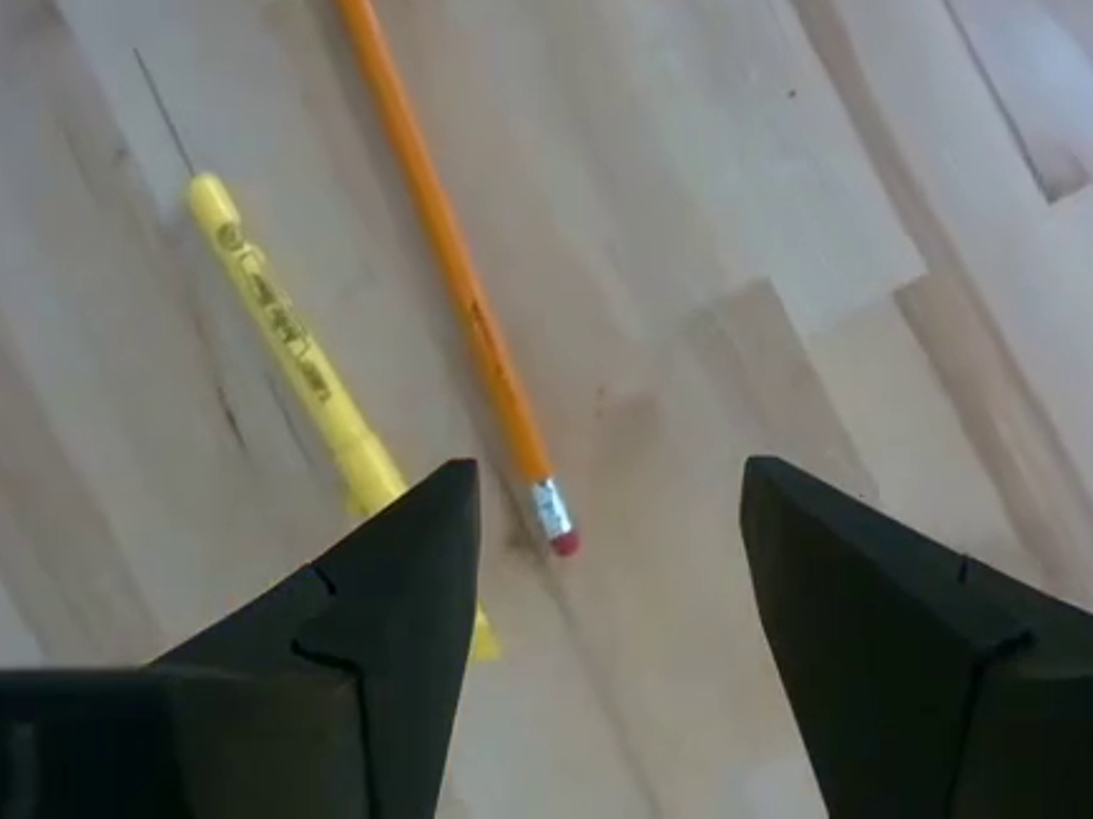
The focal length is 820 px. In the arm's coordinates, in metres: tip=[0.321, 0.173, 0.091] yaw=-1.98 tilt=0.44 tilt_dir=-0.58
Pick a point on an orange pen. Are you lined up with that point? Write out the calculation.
Orange pen: pixel (516, 415)
Going straight down, the gripper lands at: (567, 463)
Offset right in the picture ≈ -0.014 m
Offset up in the picture ≈ 0.011 m
Picture right, in the arm's axes = (cos(yaw), sin(yaw)) = (cos(-1.98), sin(-1.98)) = (-0.398, -0.917)
Picture up, in the arm's axes = (-sin(yaw), cos(yaw)) = (0.917, -0.398)
Move = offset right × picture right + offset up × picture up = -0.014 × (-0.398, -0.917) + 0.011 × (0.917, -0.398) = (0.016, 0.008) m
Target = tip + move = (0.321, 0.173) + (0.016, 0.008) = (0.337, 0.181) m
Distance to move = √(0.016² + 0.008²) = 0.018 m
Lined up (within 0.02 m)? 0.018 < 0.02, so yes
